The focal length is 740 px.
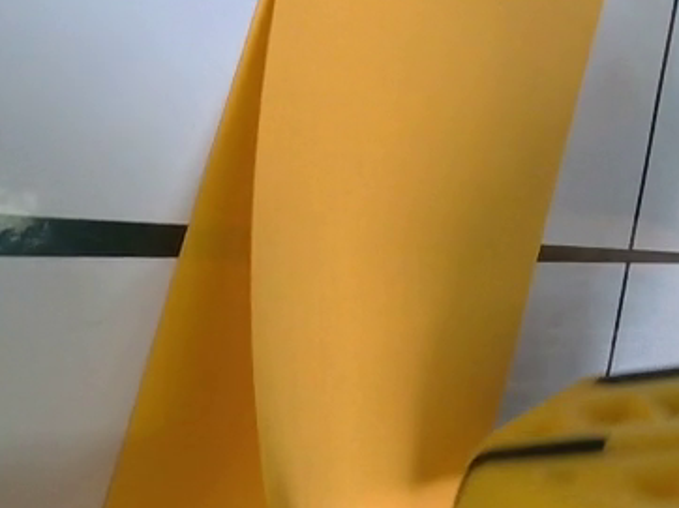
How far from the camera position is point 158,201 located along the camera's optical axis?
0.08m

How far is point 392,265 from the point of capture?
121 mm

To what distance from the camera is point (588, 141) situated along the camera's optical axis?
0.601ft

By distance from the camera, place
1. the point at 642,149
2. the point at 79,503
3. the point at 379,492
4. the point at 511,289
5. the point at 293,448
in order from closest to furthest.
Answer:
the point at 79,503, the point at 293,448, the point at 379,492, the point at 511,289, the point at 642,149

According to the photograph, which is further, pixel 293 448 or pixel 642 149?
pixel 642 149

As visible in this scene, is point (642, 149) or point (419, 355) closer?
point (419, 355)

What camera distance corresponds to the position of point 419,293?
0.13 meters

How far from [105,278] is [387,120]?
0.05m

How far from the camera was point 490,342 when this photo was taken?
0.15 m

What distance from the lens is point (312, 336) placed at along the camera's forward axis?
0.11 m

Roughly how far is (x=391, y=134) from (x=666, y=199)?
0.529ft

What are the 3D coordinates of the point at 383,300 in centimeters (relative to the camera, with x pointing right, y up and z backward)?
(0.7, -0.8, -12.0)

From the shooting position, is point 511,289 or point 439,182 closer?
point 439,182

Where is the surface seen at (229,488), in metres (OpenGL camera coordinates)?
(-0.015, -0.032, -0.098)

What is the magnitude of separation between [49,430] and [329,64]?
0.195ft

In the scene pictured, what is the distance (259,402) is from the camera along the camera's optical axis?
0.10 m

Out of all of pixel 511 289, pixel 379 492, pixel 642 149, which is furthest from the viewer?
pixel 642 149

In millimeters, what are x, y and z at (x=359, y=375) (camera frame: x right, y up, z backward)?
(3, -19, -118)

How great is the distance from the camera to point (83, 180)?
0.07m

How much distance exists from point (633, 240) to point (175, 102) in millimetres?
176

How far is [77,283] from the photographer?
7.6 centimetres
